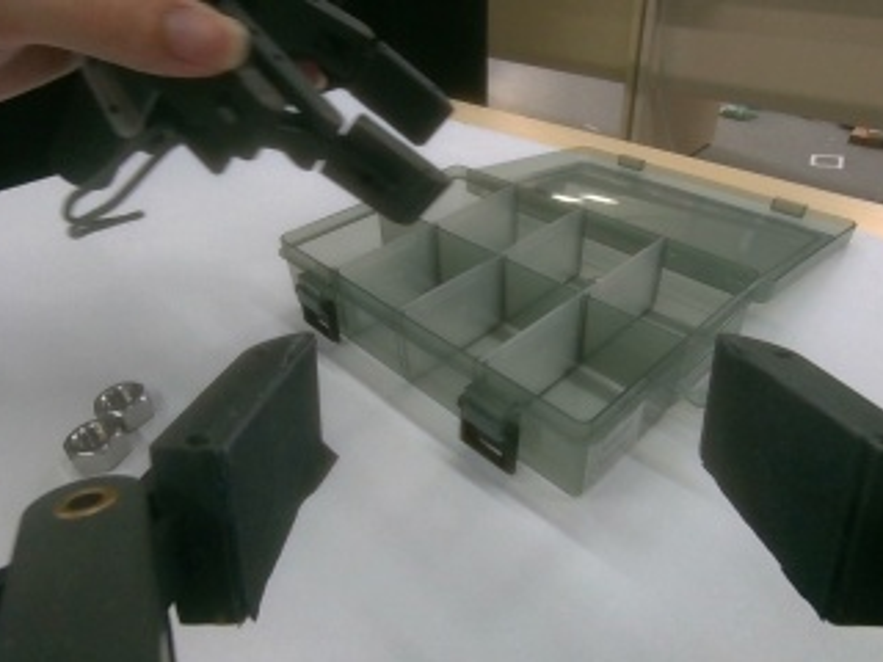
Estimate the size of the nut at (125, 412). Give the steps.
Physical size ≈ 2.1 cm
Endpoints: (113, 388), (134, 430)
Apparent size = √((134 - 113)² + (430 - 388)²) = 47 px
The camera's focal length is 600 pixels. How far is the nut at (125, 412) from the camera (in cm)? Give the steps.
Depth = focal length · physical size / apparent size = 600 · 2.1 / 47 = 26.8 cm
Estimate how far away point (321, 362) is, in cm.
29.3
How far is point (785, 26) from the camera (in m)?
1.414
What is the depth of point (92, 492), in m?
0.065
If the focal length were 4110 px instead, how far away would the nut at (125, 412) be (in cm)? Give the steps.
Depth = focal length · physical size / apparent size = 4110 · 2.1 / 47 = 183.6 cm
